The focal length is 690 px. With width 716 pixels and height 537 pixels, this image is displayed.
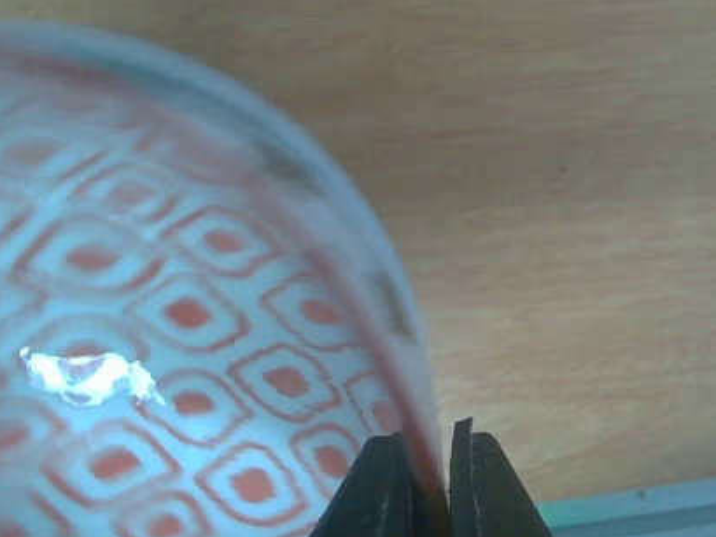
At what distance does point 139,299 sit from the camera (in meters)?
0.150

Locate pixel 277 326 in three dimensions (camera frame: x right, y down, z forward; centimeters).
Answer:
(-1.6, 1.2, 14.7)

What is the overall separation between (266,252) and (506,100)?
105mm

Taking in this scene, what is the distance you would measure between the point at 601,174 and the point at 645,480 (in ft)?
0.351

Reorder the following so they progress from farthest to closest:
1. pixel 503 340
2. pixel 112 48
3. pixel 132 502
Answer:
1. pixel 503 340
2. pixel 112 48
3. pixel 132 502

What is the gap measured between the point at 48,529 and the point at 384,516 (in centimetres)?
10.4

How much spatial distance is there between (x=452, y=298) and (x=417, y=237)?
2.3 centimetres

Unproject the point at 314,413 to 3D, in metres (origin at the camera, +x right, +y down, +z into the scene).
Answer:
(-0.009, 0.029, 0.144)

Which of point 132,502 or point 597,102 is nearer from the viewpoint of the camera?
point 132,502

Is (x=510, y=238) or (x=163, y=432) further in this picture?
(x=510, y=238)

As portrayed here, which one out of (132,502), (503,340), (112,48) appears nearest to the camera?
(132,502)

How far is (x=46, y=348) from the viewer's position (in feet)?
0.496

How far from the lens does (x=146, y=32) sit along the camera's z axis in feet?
0.670

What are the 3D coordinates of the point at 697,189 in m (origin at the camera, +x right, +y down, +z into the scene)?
(0.114, -0.026, 0.220)

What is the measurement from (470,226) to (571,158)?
0.132 ft

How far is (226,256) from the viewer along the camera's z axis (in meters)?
0.148

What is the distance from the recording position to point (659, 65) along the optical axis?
8.42 inches

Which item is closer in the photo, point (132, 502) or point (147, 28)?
point (132, 502)

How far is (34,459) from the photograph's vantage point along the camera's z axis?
149 mm

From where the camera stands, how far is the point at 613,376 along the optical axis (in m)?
0.227

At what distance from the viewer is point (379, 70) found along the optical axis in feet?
0.688

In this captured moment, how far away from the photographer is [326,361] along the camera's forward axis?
0.473ft

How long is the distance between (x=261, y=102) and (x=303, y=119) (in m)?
0.013
